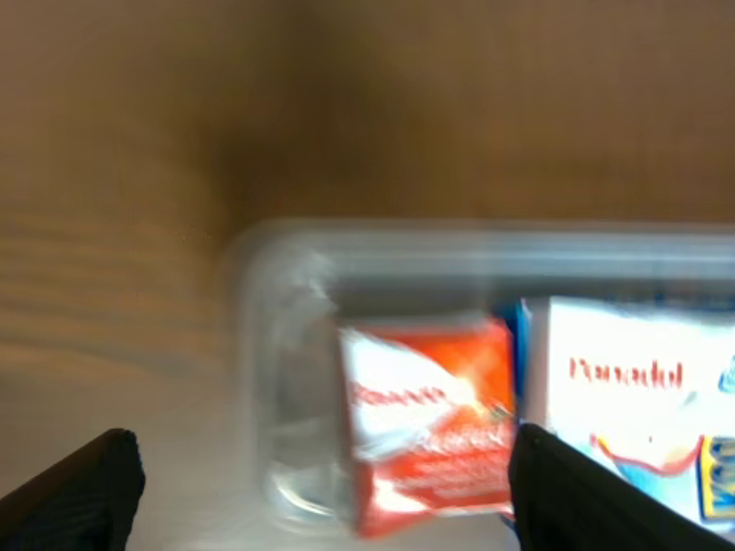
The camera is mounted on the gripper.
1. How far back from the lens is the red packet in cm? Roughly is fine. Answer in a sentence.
The depth is 20 cm.
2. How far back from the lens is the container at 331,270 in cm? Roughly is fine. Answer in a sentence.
The depth is 24 cm.
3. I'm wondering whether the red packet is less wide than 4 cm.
No
